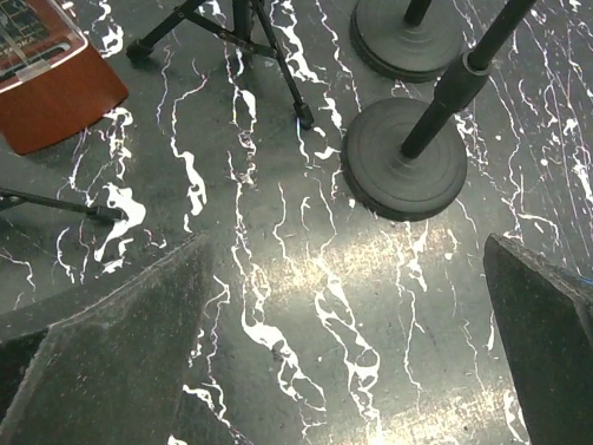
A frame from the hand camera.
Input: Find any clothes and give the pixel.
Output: Not in this picture.
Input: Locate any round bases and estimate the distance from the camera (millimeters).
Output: (x=404, y=157), 386 millimetres
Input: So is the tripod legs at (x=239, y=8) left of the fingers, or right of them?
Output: left
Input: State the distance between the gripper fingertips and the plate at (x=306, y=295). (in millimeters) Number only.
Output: Not found.
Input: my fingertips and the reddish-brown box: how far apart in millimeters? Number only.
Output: 272
